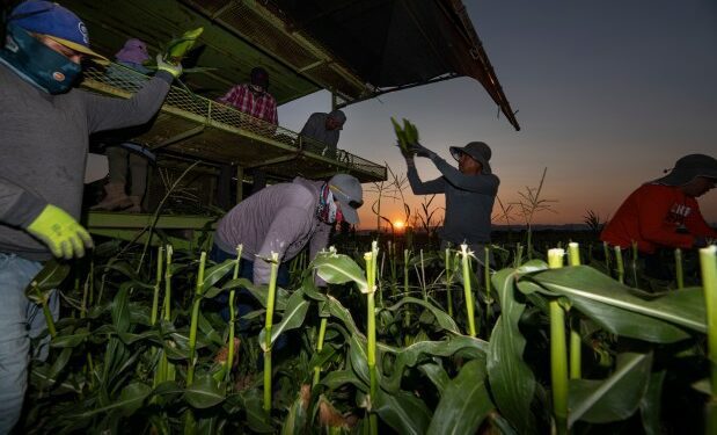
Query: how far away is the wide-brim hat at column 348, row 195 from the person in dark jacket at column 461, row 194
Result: 125.7 cm
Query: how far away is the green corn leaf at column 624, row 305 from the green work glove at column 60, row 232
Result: 161.3 cm
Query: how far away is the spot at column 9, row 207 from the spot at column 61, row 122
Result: 36.9 cm
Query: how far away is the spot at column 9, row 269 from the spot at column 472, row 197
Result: 262.8 cm
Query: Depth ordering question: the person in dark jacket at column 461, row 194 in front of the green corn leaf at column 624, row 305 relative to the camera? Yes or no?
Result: no
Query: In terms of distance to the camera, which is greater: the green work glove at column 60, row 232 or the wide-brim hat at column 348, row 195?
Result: the wide-brim hat
